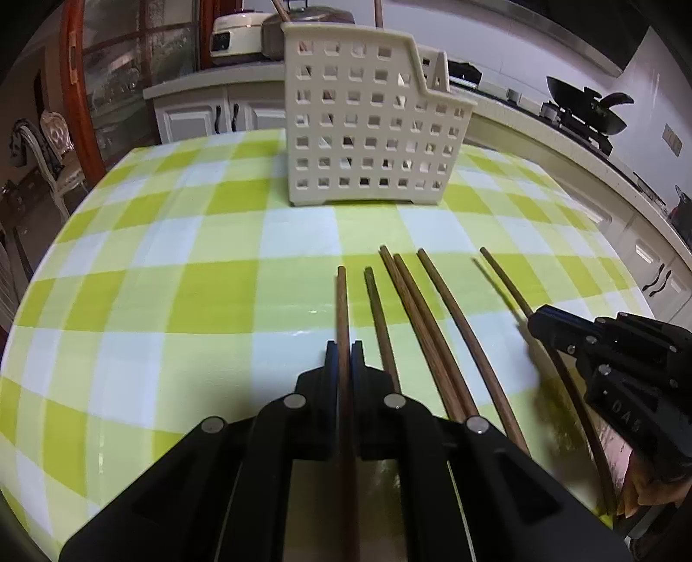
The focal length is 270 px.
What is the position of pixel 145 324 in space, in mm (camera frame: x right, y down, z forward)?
(-127, 25, 133)

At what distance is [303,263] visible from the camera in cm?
17.6

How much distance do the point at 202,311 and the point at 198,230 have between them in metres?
0.083

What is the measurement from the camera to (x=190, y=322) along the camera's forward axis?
13.9 centimetres

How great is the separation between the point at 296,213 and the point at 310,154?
51 millimetres

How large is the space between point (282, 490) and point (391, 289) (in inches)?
5.36

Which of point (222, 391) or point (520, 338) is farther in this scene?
point (520, 338)

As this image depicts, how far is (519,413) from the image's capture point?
4.62 inches

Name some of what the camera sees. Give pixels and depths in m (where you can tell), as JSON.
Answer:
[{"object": "brown wooden chopstick", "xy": [341, 302], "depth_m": 0.157}, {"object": "cream perforated utensil basket", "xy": [368, 126], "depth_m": 0.168}, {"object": "chair", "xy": [58, 131]}, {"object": "wok", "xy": [583, 113]}]

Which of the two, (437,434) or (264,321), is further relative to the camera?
(264,321)

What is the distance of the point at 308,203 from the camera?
0.215 meters

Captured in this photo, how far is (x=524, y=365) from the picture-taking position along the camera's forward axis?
0.137m

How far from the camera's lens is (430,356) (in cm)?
13.7

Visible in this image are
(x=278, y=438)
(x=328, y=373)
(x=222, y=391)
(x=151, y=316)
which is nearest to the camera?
(x=278, y=438)

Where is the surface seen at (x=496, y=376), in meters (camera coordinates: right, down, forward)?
(0.088, 0.053, 0.131)

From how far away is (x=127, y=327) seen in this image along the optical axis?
5.11 inches

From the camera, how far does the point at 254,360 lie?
13.0 cm

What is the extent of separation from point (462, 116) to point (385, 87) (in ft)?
0.225
